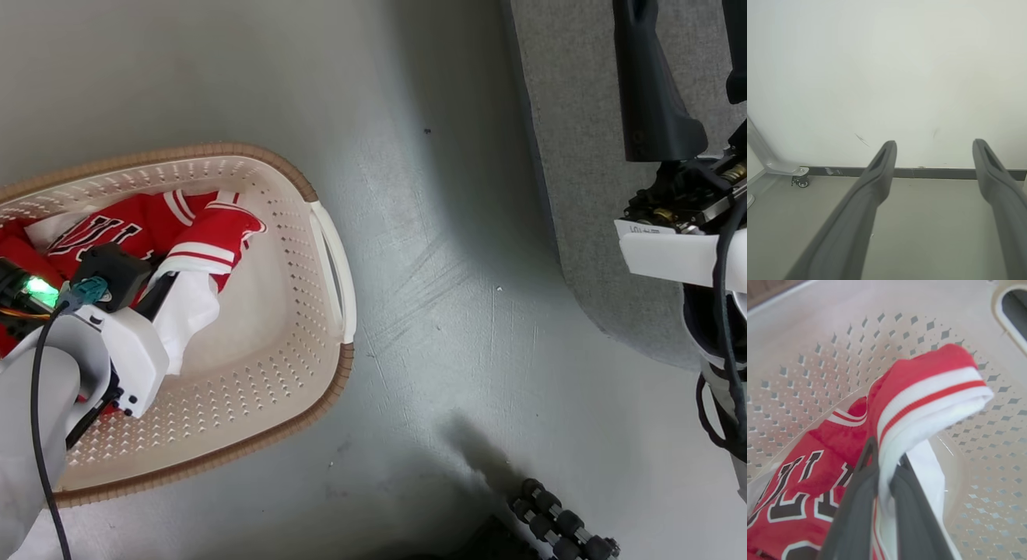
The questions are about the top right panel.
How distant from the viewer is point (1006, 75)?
39.3 centimetres

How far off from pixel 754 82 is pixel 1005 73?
740mm

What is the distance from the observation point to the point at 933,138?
1.853ft

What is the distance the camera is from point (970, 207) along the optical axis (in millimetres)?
517

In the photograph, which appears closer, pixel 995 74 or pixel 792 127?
pixel 995 74

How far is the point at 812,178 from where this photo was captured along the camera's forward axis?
33.32 inches

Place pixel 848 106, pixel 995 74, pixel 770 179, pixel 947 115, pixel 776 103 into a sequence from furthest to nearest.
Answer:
1. pixel 770 179
2. pixel 776 103
3. pixel 848 106
4. pixel 947 115
5. pixel 995 74

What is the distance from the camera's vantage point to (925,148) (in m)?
0.60

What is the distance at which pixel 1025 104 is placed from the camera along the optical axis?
0.41 meters

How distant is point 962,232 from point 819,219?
44.1 centimetres

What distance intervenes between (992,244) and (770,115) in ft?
2.63

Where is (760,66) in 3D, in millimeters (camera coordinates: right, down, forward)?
(-370, -218, 633)

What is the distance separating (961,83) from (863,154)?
41.4cm

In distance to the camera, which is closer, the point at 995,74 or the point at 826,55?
the point at 995,74

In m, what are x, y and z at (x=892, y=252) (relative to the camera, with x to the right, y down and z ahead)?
(0.013, 0.282, 0.482)

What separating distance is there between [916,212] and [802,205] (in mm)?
407

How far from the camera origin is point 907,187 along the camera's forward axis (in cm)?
65.8

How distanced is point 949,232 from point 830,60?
1.800 ft

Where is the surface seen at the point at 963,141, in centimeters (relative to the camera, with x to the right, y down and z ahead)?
(22.3, 0.5, 53.3)

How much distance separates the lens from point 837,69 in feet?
1.79

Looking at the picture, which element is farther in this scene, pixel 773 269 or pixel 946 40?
pixel 773 269

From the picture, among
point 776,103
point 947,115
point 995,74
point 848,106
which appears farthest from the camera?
point 776,103

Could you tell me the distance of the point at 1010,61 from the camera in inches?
14.69
